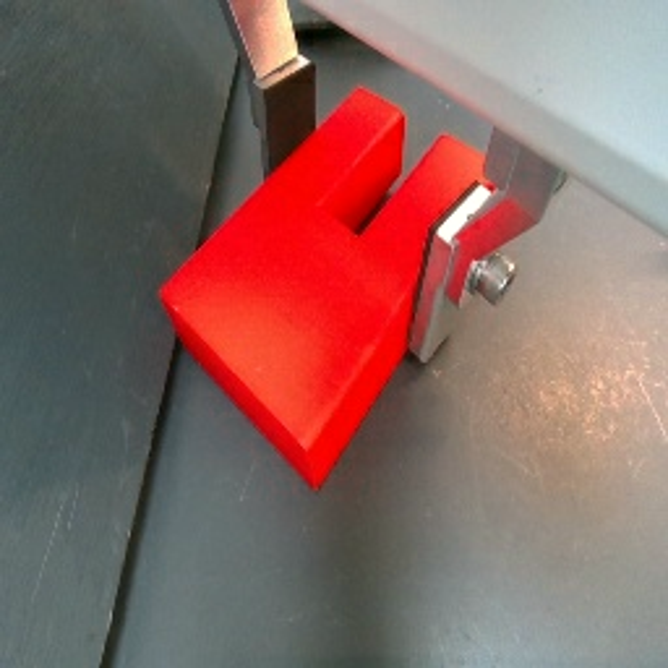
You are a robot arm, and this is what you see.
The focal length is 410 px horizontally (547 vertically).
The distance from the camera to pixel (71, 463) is 0.104 m.
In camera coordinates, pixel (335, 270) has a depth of 0.132 m.
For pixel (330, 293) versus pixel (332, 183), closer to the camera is pixel (330, 293).
